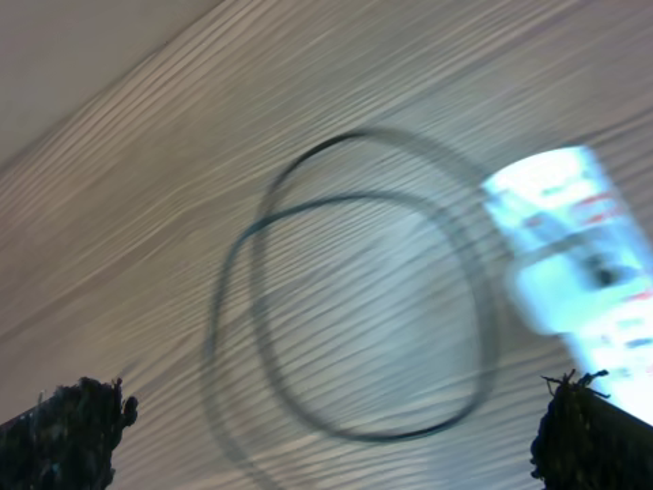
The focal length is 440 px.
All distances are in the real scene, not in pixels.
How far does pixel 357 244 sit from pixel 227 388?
17.4 centimetres

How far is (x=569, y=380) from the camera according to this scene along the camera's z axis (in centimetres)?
30.2

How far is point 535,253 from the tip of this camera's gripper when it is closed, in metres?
0.211

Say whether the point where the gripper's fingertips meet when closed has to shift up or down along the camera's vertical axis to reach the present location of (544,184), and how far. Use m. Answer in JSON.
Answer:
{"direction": "up", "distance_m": 0.074}

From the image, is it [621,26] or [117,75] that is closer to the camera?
[621,26]

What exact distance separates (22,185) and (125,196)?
140 mm

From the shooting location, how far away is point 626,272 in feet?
0.789

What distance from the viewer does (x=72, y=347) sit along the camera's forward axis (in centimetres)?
45.1

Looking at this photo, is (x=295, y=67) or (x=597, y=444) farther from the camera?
(x=295, y=67)

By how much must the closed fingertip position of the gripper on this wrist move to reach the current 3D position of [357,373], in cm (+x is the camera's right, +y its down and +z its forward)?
(2.3, 6.8, 25.8)

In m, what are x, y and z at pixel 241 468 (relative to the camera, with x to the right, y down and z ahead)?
(-0.074, 0.196, 0.387)

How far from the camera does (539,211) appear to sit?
28.6cm

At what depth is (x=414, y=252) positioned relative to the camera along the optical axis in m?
0.338

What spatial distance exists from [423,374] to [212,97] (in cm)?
29.8

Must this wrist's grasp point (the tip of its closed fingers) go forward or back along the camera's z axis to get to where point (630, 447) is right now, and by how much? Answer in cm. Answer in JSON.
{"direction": "back", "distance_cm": 2.6}

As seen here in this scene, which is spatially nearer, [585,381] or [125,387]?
[585,381]

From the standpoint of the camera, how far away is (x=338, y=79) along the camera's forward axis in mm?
358

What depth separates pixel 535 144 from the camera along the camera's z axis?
0.309 metres

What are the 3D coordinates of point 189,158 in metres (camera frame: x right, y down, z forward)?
(-0.125, -0.079, 0.405)

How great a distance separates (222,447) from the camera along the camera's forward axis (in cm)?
39.4

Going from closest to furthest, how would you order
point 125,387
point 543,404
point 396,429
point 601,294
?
point 601,294 < point 543,404 < point 396,429 < point 125,387

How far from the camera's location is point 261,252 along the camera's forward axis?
0.380 meters

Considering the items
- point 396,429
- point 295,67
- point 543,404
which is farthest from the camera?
point 295,67

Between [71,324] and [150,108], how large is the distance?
0.232 m

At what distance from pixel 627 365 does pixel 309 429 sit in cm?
23.7

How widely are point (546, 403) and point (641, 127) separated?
0.655ft

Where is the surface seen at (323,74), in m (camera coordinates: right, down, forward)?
(-0.003, -0.141, 0.363)
